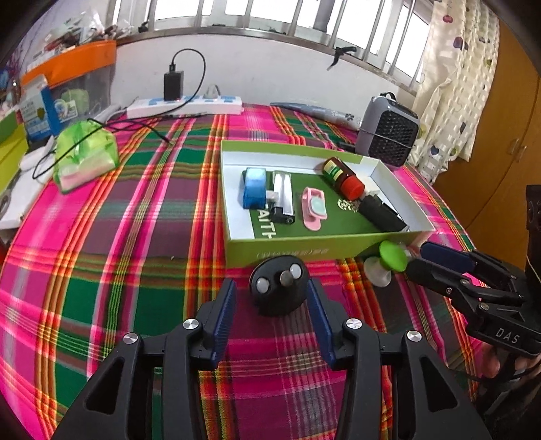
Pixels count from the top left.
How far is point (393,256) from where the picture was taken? Approx. 6.3 in.
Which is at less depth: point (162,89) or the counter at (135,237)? The counter at (135,237).
